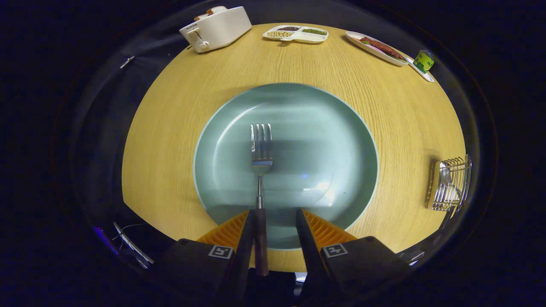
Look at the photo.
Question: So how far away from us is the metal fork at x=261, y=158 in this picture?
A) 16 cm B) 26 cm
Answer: A

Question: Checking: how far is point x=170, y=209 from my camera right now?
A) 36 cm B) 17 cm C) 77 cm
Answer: B

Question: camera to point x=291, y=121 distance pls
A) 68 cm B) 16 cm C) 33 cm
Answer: B

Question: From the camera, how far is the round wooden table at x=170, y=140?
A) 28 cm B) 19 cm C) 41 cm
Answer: B

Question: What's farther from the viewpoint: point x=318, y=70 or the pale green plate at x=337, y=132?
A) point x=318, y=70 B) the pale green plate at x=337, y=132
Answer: A

